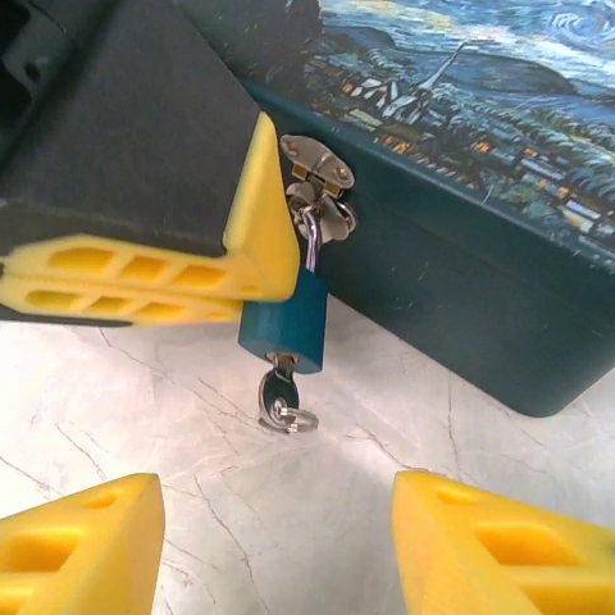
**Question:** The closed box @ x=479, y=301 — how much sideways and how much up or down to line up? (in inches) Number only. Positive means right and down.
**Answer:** (2.1, -0.7)

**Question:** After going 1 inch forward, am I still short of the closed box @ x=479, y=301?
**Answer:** yep

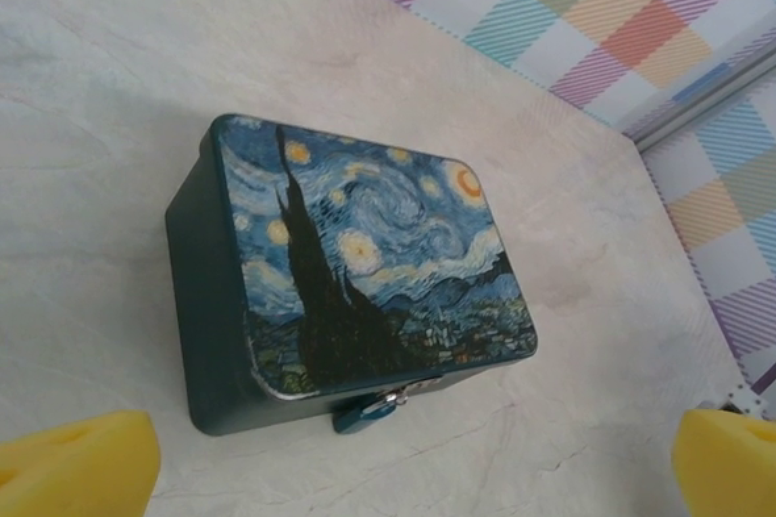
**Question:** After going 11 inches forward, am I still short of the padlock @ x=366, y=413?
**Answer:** nope

